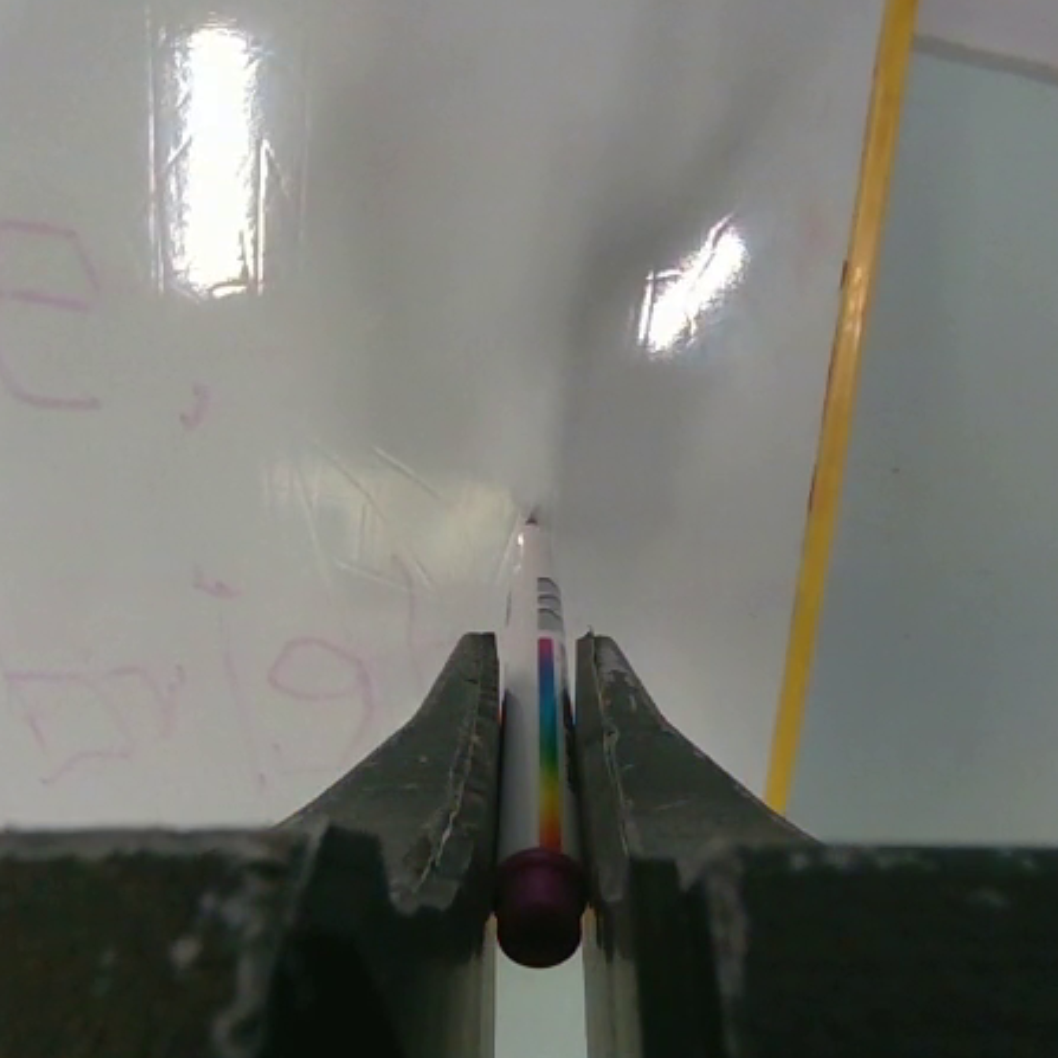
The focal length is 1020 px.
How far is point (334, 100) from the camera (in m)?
0.194
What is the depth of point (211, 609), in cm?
23.7
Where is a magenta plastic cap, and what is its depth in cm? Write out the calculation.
Location: (543, 888)
Endpoints: (540, 848), (540, 966)
Span in pixels = 966 − 848 = 118 px
Real span ≈ 1.0 cm
Depth = focal length × real span ÷ span in pixels = 1020 × 1.0 ÷ 118 = 8.6 cm
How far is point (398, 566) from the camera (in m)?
0.235
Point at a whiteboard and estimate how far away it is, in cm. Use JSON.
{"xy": [110, 301], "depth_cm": 20.8}
